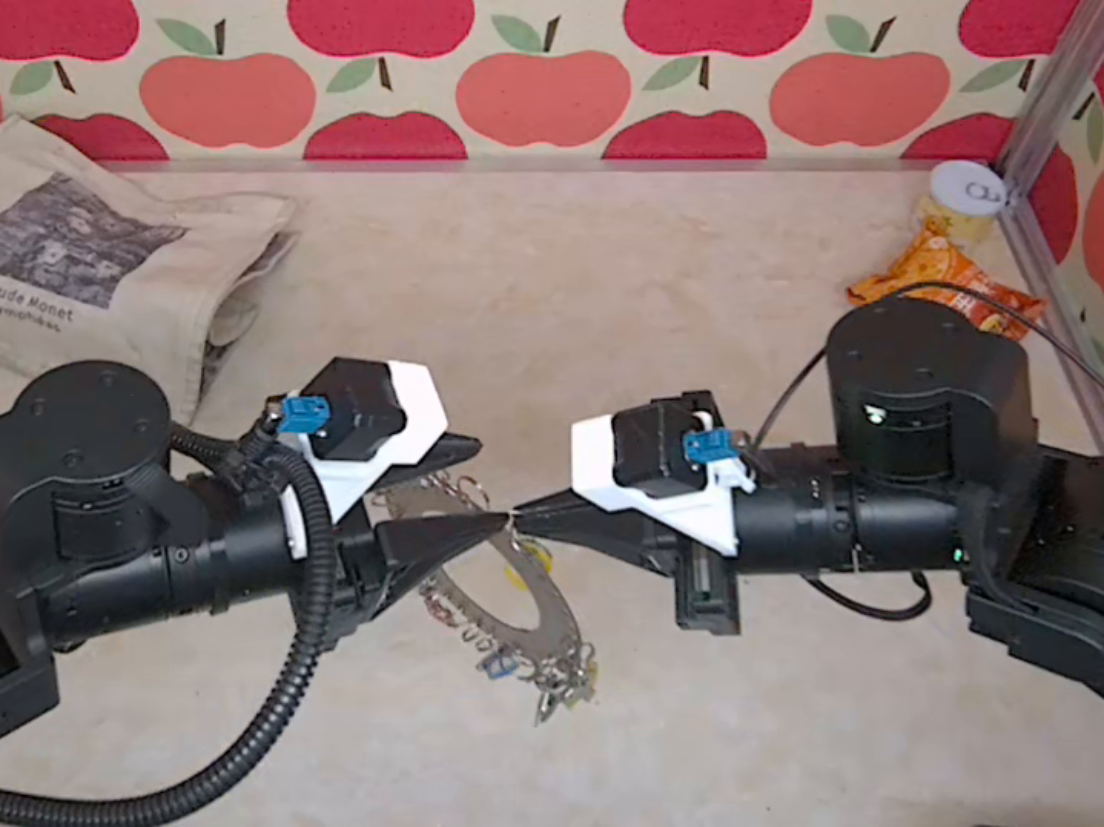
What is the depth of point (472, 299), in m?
1.131
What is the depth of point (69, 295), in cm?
103.2
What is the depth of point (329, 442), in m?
0.420
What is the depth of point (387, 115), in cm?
123.2
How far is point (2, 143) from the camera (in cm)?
119.9
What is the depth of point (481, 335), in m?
1.098
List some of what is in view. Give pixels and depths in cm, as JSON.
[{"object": "small yellow white can", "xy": [963, 192], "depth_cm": 113.7}]
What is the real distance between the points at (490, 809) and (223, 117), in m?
0.748
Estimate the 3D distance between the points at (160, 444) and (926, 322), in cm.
29.9
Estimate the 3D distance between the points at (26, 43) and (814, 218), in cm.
84.7
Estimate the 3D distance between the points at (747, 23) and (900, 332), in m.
0.771
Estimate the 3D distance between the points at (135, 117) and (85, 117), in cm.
5.4
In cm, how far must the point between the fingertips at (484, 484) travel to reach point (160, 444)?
18.6
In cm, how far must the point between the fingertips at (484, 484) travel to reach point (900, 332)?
19.9
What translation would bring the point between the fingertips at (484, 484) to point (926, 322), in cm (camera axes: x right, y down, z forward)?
16.9, -8.1, -9.2
